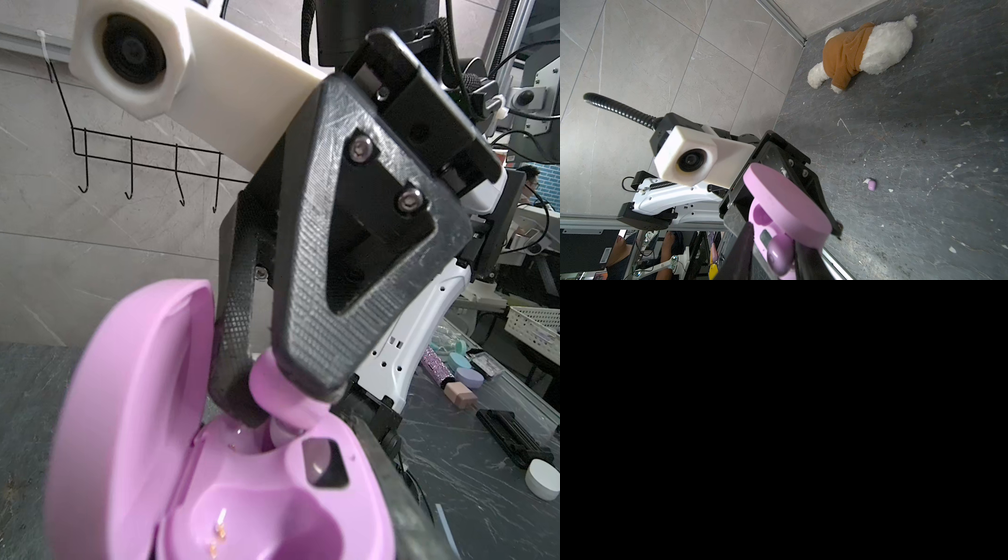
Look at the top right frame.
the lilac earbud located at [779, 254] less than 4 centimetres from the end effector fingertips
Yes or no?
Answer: Yes
